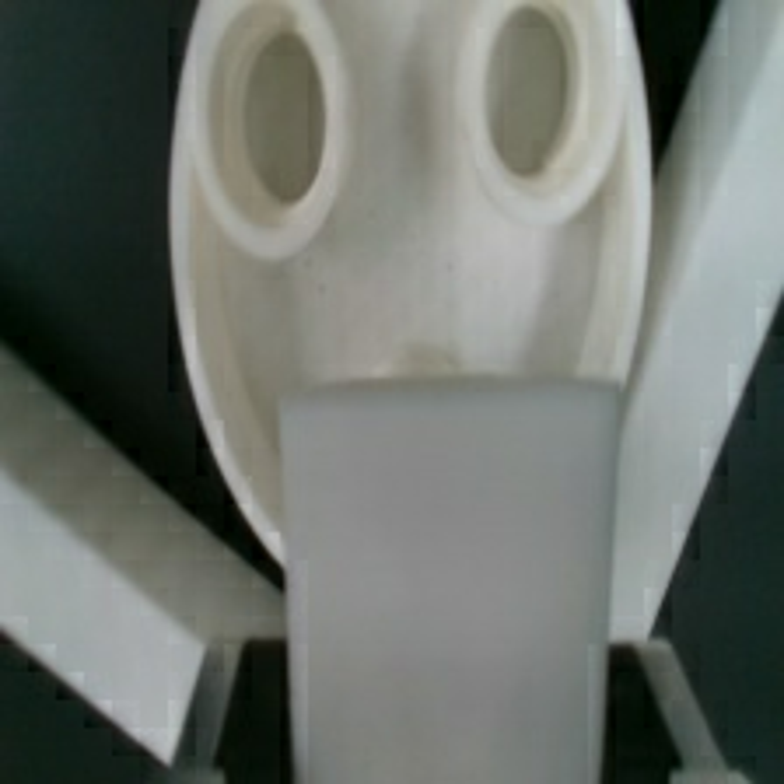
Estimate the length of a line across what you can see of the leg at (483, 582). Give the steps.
Physical size: about 3.9 cm
Edges: (288, 582), (607, 582)
Size in pixels = 607 - 288 = 319 px
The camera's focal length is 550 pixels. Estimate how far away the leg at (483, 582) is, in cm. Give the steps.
Depth = focal length * physical size / size in pixels = 550 * 3.9 / 319 = 6.7 cm
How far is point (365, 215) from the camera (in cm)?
13.7
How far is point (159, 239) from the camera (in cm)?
14.5
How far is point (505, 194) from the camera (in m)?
0.117
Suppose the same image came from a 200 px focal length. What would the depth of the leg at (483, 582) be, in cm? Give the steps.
Depth = focal length * physical size / size in pixels = 200 * 3.9 / 319 = 2.4 cm
